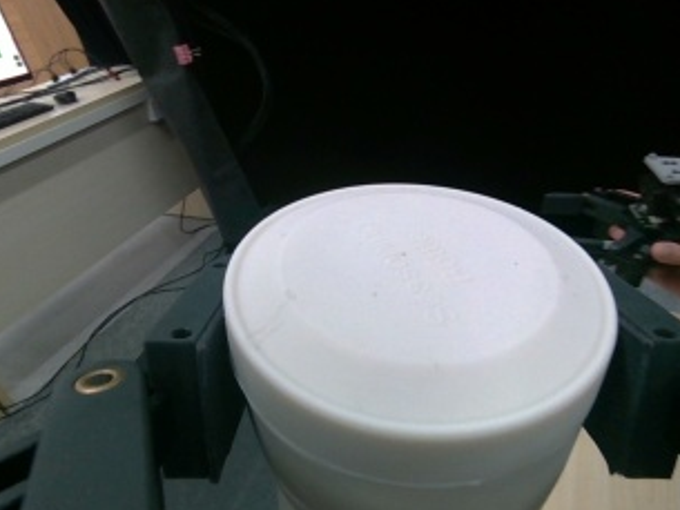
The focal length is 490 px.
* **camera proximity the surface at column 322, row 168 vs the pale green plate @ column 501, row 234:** No pale green plate visible.
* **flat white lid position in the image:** column 420, row 281
